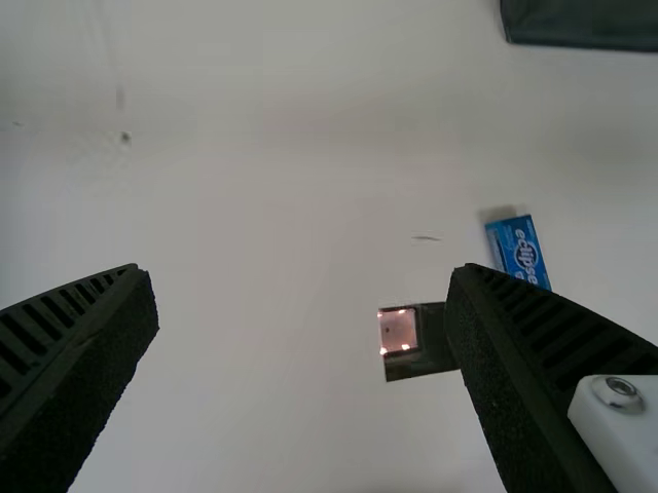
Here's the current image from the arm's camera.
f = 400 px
Operator: Between the box at (520,250) and pixel (15,97), which is nearer the lens?
Robot: pixel (15,97)
Operator: Estimate the distance from the camera to pixel (224,352). [cm] No need to be exact. Leave out the unit.
Robot: 30
Operator: What's the front-to-back distance from pixel (59,351) to pixel (133,119), relative to the camera (cm)? No need to be exact. Leave out the unit.
Robot: 23
Operator: Straight-line distance, the box at (520,250) to pixel (15,97) (cm)? No need to be exact. Leave out the unit.
Robot: 41
Operator: Can you tell if pixel (92,127) is more than 20 cm away from the camera? (Y/N)
Robot: Y.
Operator: Distance of pixel (224,352) relative to pixel (92,127) (cm)? No need to be exact. Leave out the unit.
Robot: 20
